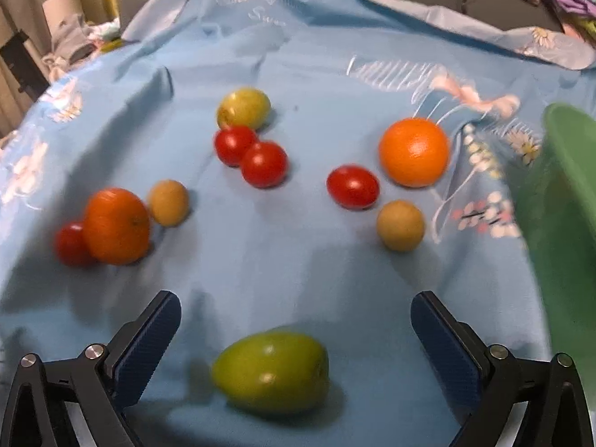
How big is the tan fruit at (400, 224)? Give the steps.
True size ≈ 2.6 cm
Endpoints: (397, 252), (403, 200)
Size in the image = √((403 − 397)² + (252 − 200)²) = 52 px
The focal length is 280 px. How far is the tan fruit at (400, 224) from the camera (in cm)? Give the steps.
Distance from the camera = focal length × true size / size in the image = 280 × 2.6 / 52 = 14.0 cm
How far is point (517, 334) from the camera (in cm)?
7.8
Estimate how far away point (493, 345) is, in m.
0.063
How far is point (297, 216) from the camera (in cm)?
15.6
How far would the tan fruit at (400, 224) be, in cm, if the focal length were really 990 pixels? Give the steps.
Distance from the camera = focal length × true size / size in the image = 990 × 2.6 / 52 = 49.5 cm
